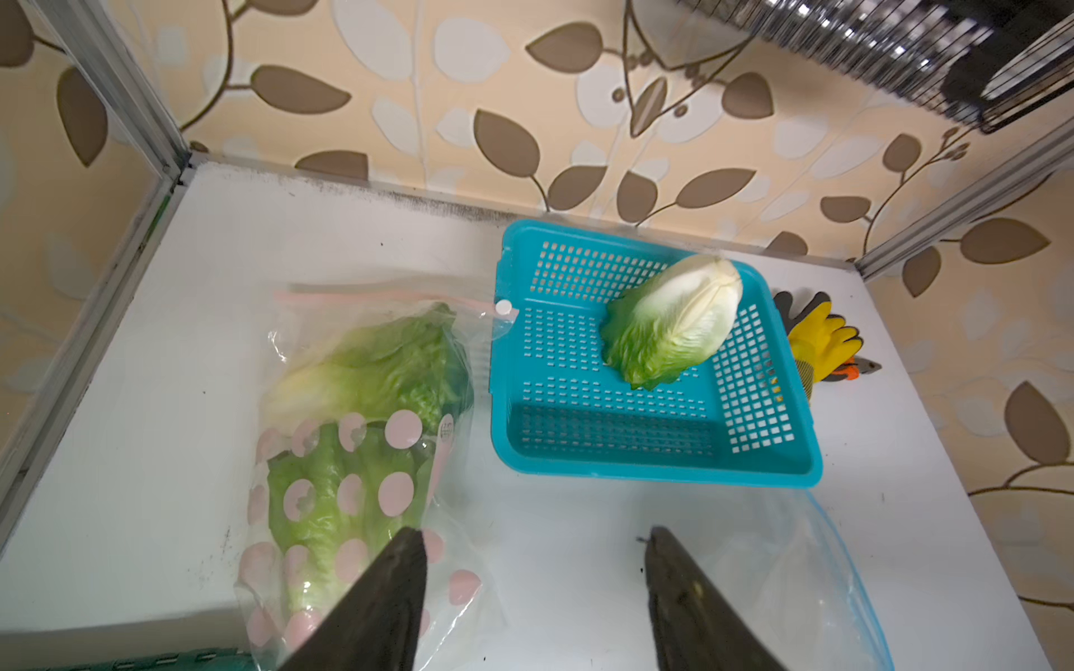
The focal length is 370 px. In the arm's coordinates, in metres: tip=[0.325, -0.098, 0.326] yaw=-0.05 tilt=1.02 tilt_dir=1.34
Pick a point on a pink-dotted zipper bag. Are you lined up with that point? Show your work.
Pink-dotted zipper bag: pixel (348, 464)
Where the gripper would land, going straight down: (443, 561)
Gap right in the picture ≈ -0.082 m
Gap up in the picture ≈ 0.054 m
Picture right, in the arm's axes = (cos(yaw), sin(yaw)) = (cos(-0.05), sin(-0.05)) = (0.999, -0.050)
Picture up, in the arm's axes = (-sin(yaw), cos(yaw)) = (0.050, 0.999)
Move = gap right × picture right + gap up × picture up = -0.082 × (0.999, -0.050) + 0.054 × (0.050, 0.999) = (-0.079, 0.058) m
Goal = tip + move = (0.325, -0.098) + (-0.079, 0.058) = (0.246, -0.040) m
Length of the move = √((-0.079)² + 0.058²) = 0.098 m
Lined up (within 0.02 m)? 0.098 ≥ 0.02, so no
